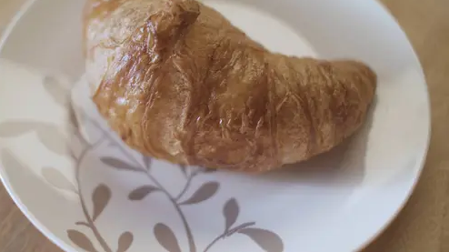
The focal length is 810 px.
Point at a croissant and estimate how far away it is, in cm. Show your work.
Pixel: (208, 77)
Edge pixels: (83, 23), (344, 137)
Span in pixels = √((344 - 83)² + (137 - 23)²) = 285 px
Real span ≈ 11.5 cm
Distance from the camera = focal length · real span / span in pixels = 810 · 11.5 / 285 = 32.7 cm
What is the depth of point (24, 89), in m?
0.356
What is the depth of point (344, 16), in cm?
36.9
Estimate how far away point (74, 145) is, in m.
0.352
